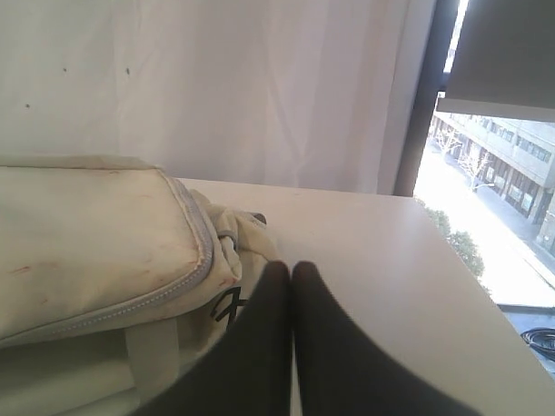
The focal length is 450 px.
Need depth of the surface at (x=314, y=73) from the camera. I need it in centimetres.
76.9 cm

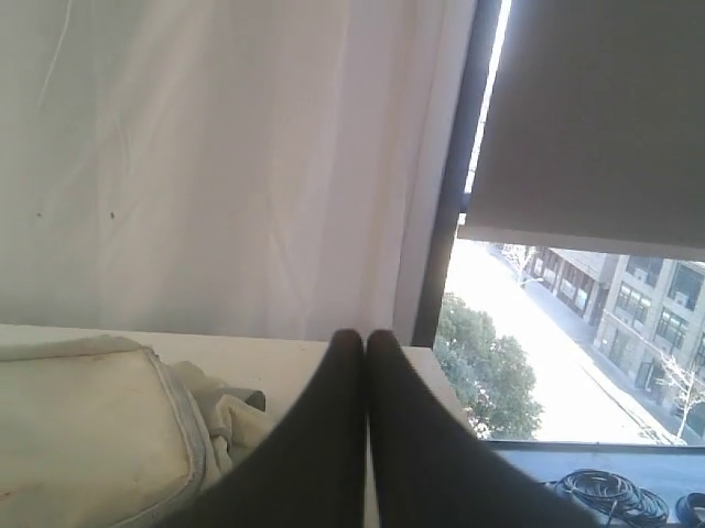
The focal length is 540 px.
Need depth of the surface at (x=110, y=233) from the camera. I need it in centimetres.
80.0 cm

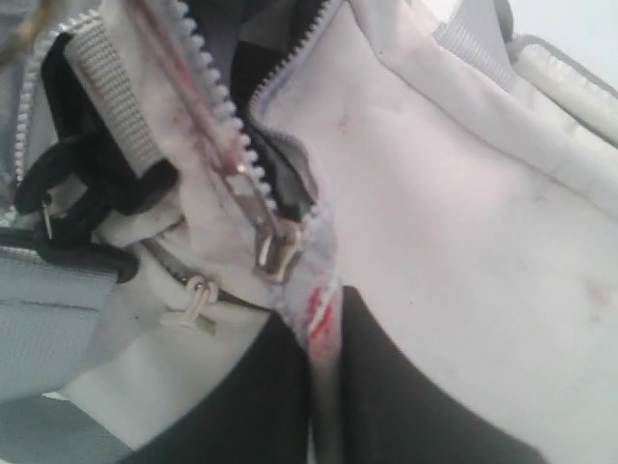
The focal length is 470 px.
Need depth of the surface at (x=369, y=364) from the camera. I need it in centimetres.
8.3 cm

